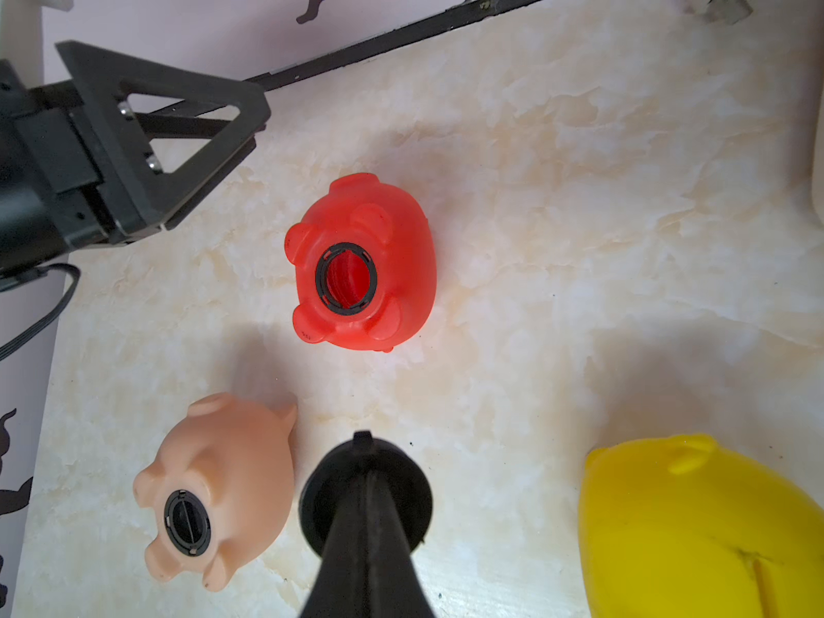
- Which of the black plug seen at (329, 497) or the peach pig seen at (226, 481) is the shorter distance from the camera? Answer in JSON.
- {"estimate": "black plug"}
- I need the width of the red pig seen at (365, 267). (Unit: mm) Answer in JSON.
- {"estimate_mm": 96}
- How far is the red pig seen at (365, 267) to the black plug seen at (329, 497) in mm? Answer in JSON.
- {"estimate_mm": 152}
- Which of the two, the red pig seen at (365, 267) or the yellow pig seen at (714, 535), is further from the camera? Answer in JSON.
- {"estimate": "red pig"}
